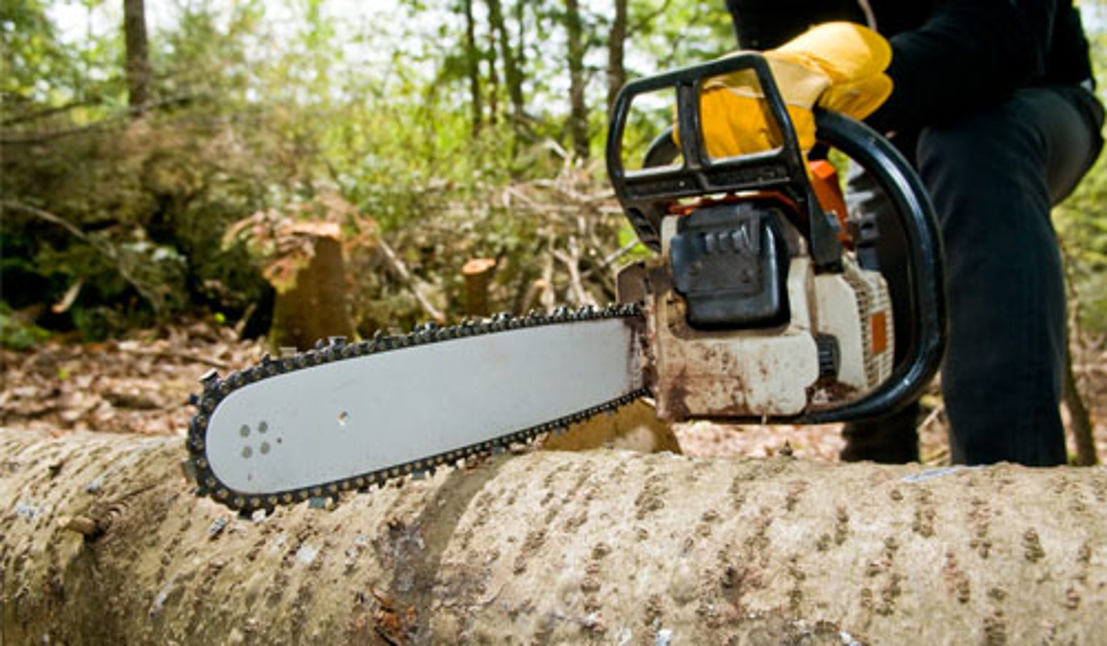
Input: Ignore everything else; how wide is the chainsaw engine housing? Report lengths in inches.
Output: about 9.6 inches
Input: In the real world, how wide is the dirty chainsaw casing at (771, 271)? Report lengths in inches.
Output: about 11.5 inches
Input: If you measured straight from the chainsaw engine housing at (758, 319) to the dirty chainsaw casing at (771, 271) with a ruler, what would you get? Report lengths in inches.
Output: about 1.7 inches
